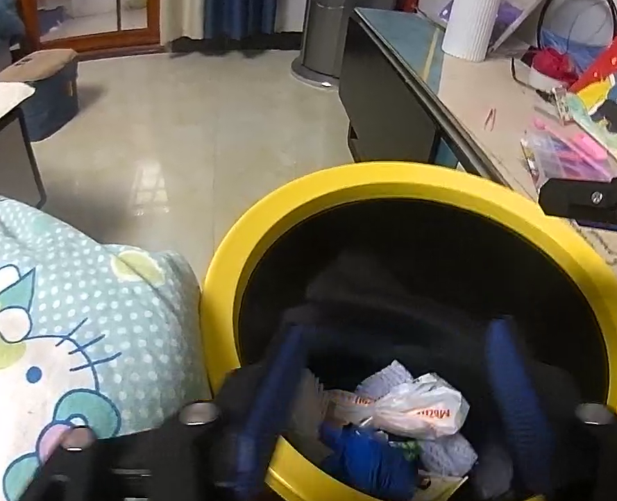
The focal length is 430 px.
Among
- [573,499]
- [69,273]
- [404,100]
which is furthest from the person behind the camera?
[404,100]

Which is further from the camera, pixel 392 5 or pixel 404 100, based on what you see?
pixel 392 5

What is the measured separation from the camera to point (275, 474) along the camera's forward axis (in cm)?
15.8

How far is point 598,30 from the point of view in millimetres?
644

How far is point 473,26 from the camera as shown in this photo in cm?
74.7

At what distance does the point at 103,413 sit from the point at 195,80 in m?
1.73

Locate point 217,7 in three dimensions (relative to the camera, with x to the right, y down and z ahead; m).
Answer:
(-0.440, -1.034, 1.620)

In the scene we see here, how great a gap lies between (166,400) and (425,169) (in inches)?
10.12

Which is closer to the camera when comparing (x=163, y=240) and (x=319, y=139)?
(x=163, y=240)

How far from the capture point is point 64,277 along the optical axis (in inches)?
6.29

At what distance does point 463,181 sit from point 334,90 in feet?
4.72

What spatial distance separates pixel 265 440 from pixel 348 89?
1.16 m

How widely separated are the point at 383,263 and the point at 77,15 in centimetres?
236.1

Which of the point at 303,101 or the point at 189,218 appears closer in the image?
the point at 189,218

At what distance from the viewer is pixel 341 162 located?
4.120 feet

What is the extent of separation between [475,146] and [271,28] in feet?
5.20

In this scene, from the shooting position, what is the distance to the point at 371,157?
98.8 centimetres

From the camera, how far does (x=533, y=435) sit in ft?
0.24

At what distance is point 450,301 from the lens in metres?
0.36

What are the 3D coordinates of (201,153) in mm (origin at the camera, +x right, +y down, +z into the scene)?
(-332, -289, 1252)

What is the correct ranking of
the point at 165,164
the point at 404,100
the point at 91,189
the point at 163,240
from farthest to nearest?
the point at 165,164 → the point at 91,189 → the point at 163,240 → the point at 404,100

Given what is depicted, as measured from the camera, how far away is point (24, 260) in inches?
6.31

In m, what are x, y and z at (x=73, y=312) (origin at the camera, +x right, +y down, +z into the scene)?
(-0.093, 0.024, 0.148)
